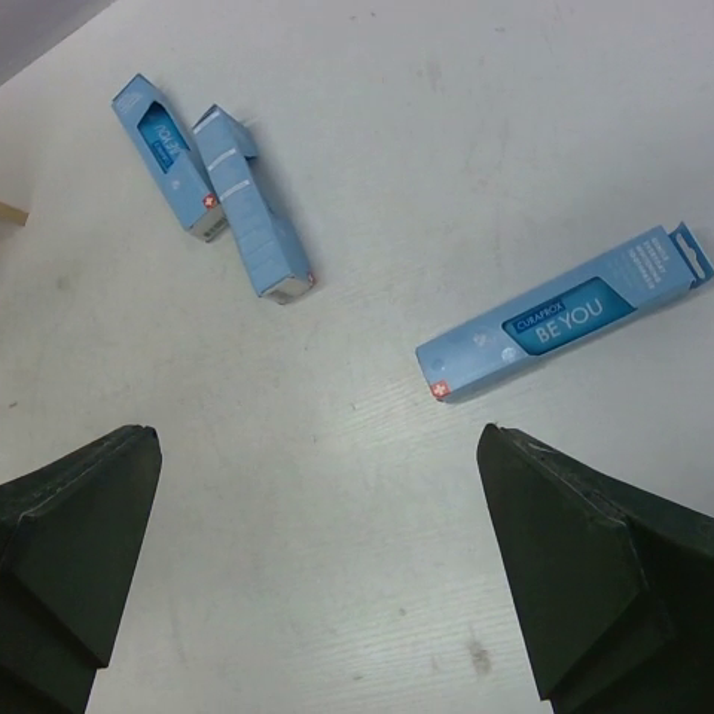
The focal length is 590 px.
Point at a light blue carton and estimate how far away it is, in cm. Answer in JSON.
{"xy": [274, 259], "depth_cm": 42.1}
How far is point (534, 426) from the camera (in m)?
0.371
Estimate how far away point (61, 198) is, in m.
0.580
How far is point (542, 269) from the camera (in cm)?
38.0
